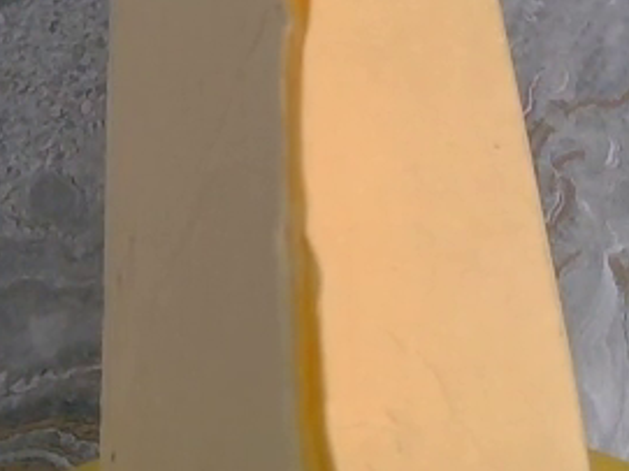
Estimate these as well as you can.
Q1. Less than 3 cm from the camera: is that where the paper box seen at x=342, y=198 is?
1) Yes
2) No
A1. 2)

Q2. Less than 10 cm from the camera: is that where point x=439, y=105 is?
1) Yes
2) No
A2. 1)

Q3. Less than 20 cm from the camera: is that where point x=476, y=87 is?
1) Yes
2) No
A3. 1)

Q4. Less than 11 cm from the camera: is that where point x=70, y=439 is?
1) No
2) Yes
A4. 1)

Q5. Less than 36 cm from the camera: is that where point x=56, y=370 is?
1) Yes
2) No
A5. 1)

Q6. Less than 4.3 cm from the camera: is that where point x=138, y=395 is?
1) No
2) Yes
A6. 1)

